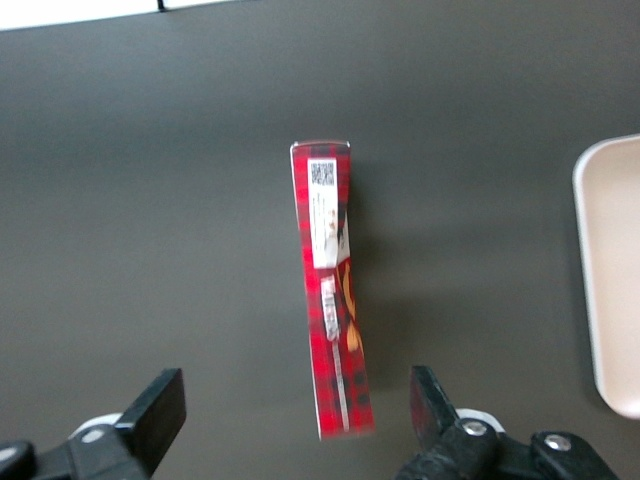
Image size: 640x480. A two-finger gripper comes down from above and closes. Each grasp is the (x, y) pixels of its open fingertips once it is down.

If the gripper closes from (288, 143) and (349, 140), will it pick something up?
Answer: No

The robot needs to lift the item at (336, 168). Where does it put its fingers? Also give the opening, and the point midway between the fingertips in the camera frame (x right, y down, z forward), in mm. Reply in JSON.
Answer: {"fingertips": [[294, 289], [365, 283]], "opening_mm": 55, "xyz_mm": [6, 32, 300]}

